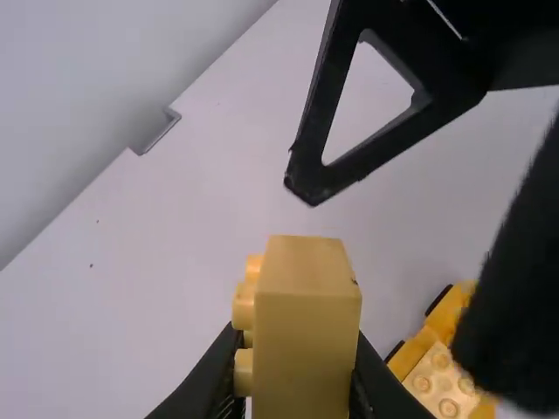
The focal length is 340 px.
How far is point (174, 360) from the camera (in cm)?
26.2
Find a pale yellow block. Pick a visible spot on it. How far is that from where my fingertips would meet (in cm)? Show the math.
Where the fingertips would meet: pixel (288, 336), depth ≈ 9.5 cm
Pale yellow block: pixel (307, 296), depth ≈ 6.2 cm
Forward = object depth − fingertip depth = 6.2 − 9.5 = -3.3 cm
Right of the fingertips ≈ 0.3 cm
Down from the fingertips ≈ -1.9 cm
Total distance = √(forward² + right² + down²) = √((-3.3)² + 0.3² + (-1.9)²) = 3.8 cm
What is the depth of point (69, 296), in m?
0.32
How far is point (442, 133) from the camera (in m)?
0.29
